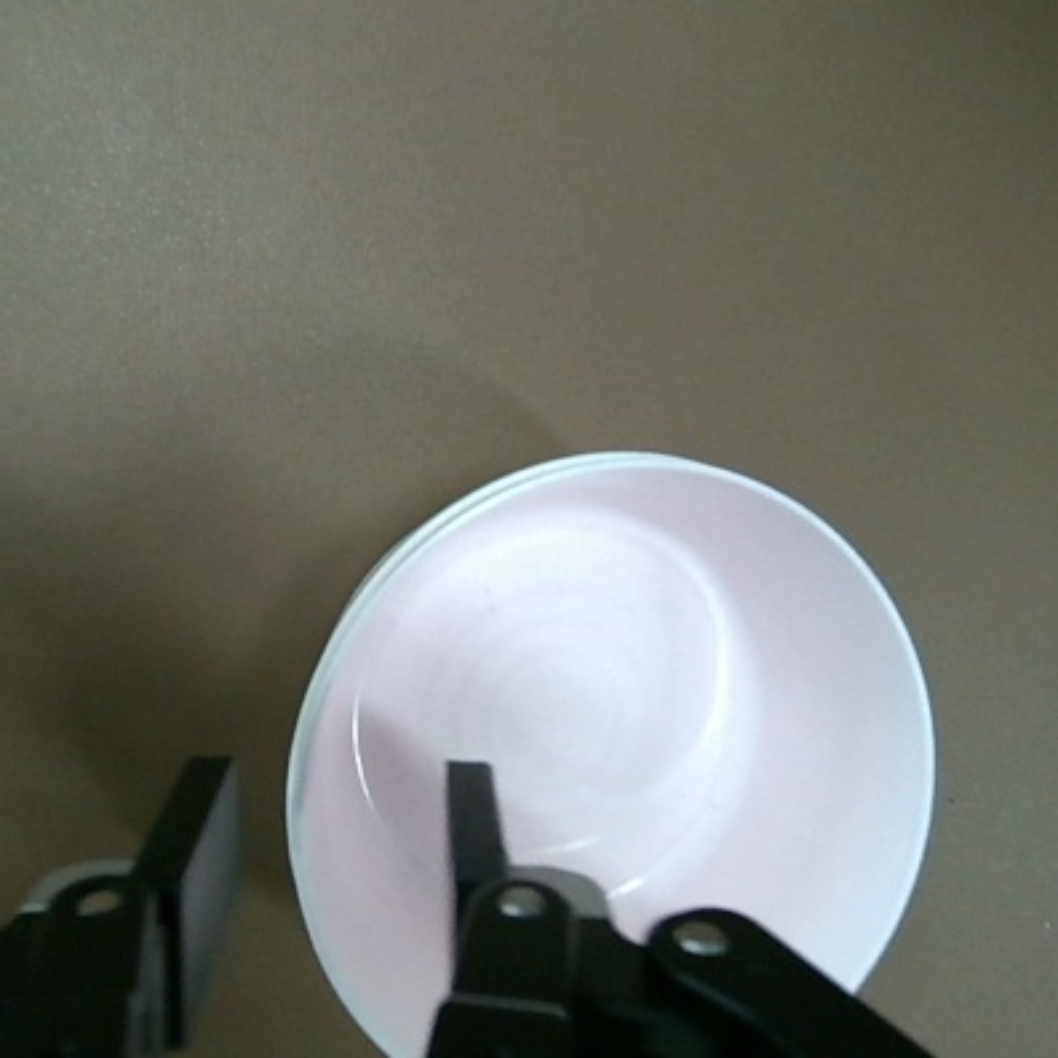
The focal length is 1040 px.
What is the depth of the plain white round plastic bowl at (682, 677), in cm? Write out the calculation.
Real size ≈ 11.7 cm
Opposite edges: (288, 786), (925, 691)
Size in the image = sqrt((925 - 288)^2 + (786 - 691)^2) = 644 px
Distance from the camera = focal length * real size / size in the image = 1040 * 11.7 / 644 = 18.9 cm
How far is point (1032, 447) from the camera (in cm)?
24.0
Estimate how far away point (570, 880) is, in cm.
13.1
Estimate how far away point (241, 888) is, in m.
0.20
